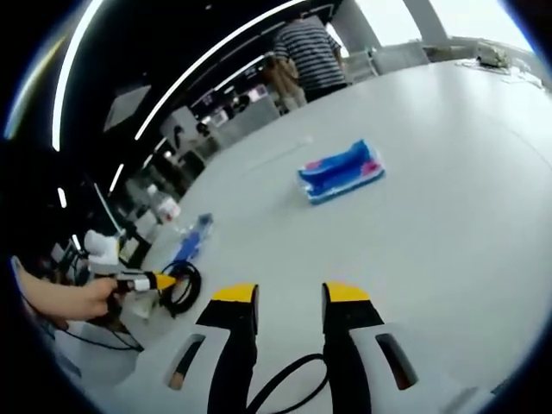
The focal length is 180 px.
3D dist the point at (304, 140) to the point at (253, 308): 0.50 m
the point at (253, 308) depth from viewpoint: 0.08 m
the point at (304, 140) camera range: 0.52 m
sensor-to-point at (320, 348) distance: 0.13 m
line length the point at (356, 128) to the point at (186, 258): 0.51 m
